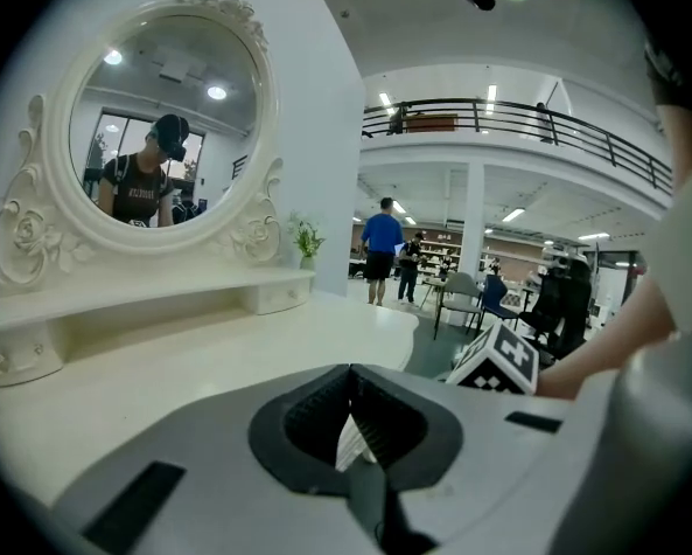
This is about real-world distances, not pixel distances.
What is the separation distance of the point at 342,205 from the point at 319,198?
0.706 ft

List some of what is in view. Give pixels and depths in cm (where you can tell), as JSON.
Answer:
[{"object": "oval mirror", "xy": [163, 110]}, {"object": "tabletop", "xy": [205, 362], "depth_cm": 20.1}]

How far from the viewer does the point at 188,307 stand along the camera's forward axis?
11.51 inches

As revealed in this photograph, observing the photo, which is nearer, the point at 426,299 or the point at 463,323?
the point at 463,323

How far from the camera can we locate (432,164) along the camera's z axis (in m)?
2.261

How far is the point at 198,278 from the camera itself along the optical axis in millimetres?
281

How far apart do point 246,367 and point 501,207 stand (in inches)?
199.40

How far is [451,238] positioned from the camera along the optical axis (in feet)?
12.609

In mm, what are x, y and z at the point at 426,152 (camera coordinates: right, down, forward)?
(1199, -1862, 2161)

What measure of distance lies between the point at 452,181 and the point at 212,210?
12.392ft

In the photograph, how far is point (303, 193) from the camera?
0.580 meters

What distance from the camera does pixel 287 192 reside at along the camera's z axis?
50.9 cm

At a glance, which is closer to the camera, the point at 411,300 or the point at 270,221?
the point at 270,221

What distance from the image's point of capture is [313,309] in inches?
18.55

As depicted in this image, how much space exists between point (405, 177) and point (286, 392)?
3782 mm

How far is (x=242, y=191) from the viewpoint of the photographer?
0.379 meters

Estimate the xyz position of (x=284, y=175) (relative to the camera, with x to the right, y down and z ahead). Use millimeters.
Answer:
(-191, -313, 482)

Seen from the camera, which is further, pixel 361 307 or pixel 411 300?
pixel 411 300
